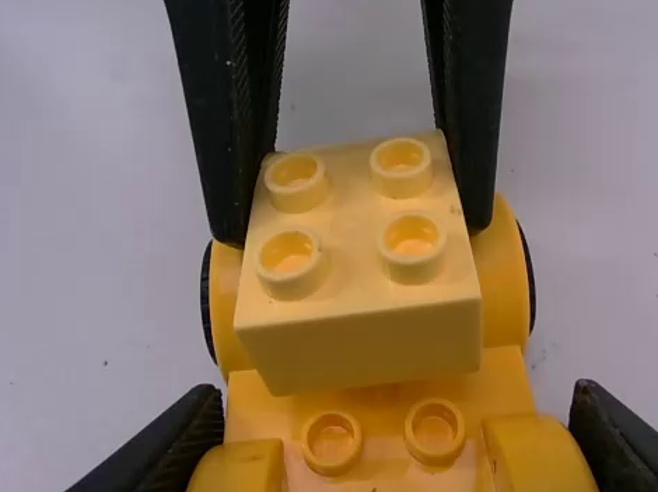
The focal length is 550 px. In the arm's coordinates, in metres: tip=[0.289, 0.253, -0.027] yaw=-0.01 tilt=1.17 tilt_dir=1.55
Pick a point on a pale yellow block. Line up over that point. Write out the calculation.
Pale yellow block: pixel (361, 351)
Where the gripper would land: (396, 415)
Gap right in the image ≈ -0.005 m
Gap up in the image ≈ 0.001 m
Image right, in the arm's axes = (cos(yaw), sin(yaw)) = (cos(-0.01), sin(-0.01)) = (1.000, -0.010)
Image up, in the arm's axes = (-sin(yaw), cos(yaw)) = (0.010, 1.000)
Move = gap right × image right + gap up × image up = -0.005 × (1.000, -0.010) + 0.001 × (0.010, 1.000) = (-0.005, 0.001) m
New position = tip + move = (0.289, 0.253) + (-0.005, 0.001) = (0.284, 0.254) m
Distance to move = √((-0.005)² + 0.001²) = 0.005 m
Lined up before the move (within 0.02 m)? 0.005 < 0.02, so yes
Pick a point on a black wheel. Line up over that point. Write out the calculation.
Black wheel: pixel (531, 285)
Where the gripper would land: (396, 415)
Gap right in the image ≈ 0.026 m
Gap up in the image ≈ 0.022 m
Image right, in the arm's axes = (cos(yaw), sin(yaw)) = (cos(-0.01), sin(-0.01)) = (1.000, -0.010)
Image up, in the arm's axes = (-sin(yaw), cos(yaw)) = (0.010, 1.000)
Move = gap right × image right + gap up × image up = 0.026 × (1.000, -0.010) + 0.022 × (0.010, 1.000) = (0.026, 0.022) m
New position = tip + move = (0.289, 0.253) + (0.026, 0.022) = (0.315, 0.275) m
Distance to move = √(0.026² + 0.022²) = 0.034 m
Lined up before the move (within 0.02 m)? 0.034 ≥ 0.02, so no
